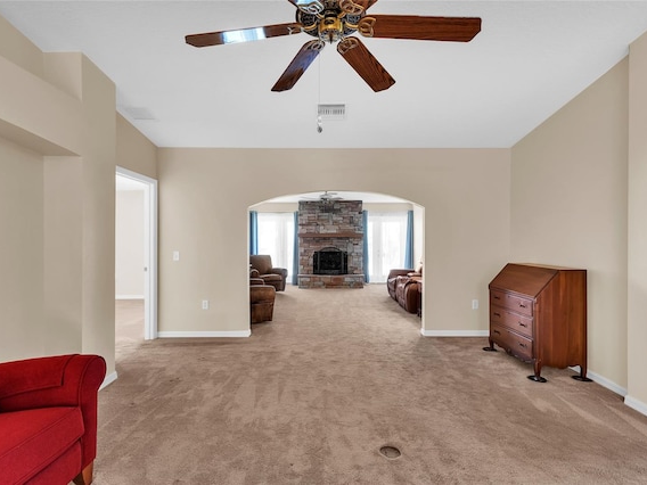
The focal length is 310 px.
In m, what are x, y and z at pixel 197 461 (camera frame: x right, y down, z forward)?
(-0.73, 1.28, 1.84)

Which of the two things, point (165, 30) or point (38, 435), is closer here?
point (38, 435)

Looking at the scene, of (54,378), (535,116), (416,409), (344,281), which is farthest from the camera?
(344,281)

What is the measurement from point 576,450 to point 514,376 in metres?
1.09

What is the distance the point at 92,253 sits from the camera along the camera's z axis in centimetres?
272

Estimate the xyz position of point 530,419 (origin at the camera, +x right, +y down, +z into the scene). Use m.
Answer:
(1.51, 1.29, 2.22)

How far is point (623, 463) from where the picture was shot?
5.77 ft

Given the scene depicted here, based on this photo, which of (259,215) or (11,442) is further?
(259,215)

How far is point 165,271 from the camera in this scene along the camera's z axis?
426 centimetres

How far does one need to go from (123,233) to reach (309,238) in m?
4.38

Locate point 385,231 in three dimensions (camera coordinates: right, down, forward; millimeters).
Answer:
(1868, -322, 9245)

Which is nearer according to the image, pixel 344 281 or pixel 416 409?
pixel 416 409

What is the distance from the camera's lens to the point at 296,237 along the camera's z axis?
8.92 metres

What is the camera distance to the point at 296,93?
3.05 metres

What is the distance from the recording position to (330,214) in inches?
343

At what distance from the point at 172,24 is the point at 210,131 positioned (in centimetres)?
164

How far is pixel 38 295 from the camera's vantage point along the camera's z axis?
2.52 metres

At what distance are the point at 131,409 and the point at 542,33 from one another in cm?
417

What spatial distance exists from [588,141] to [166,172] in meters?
4.82

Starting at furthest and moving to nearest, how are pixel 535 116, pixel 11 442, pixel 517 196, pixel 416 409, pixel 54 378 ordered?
pixel 517 196
pixel 535 116
pixel 416 409
pixel 54 378
pixel 11 442

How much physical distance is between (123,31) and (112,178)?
125 centimetres

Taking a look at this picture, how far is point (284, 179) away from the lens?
4287 millimetres

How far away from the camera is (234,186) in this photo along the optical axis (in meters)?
4.28
